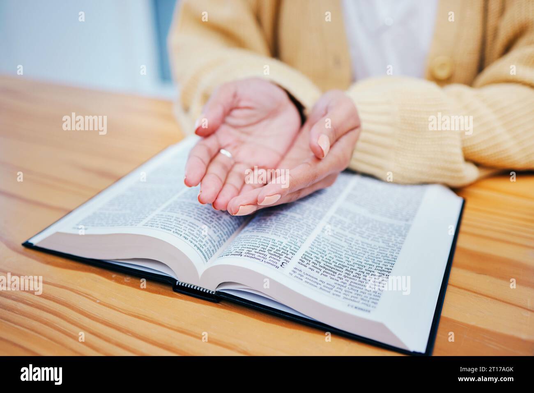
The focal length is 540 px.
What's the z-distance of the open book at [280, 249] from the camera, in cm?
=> 35.1 centimetres
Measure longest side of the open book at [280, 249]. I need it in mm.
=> 282 millimetres
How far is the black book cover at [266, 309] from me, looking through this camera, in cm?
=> 33.4 centimetres
